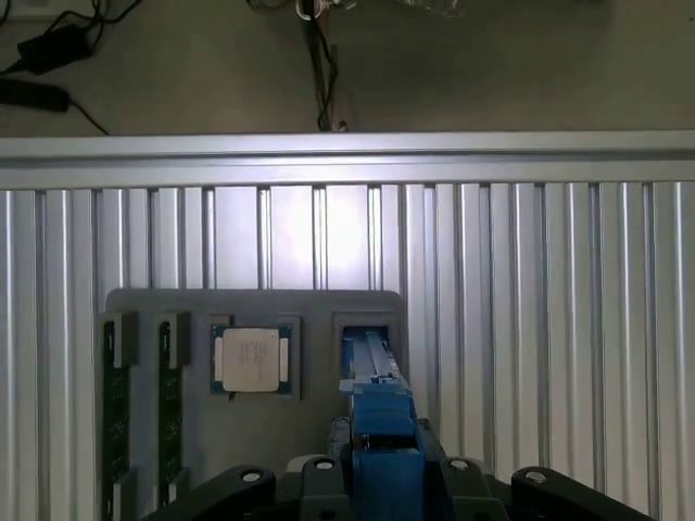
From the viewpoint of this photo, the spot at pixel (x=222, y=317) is 28.9 cm away.
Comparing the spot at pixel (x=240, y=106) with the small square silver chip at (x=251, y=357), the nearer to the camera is the small square silver chip at (x=251, y=357).
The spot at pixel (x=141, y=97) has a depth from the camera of 115.3 cm.
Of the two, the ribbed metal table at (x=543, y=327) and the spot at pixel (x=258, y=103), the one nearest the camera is the ribbed metal table at (x=543, y=327).
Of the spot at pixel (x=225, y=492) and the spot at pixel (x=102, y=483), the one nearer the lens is the spot at pixel (x=225, y=492).
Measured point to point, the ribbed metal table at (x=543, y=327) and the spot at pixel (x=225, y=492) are 27.2 cm apart.
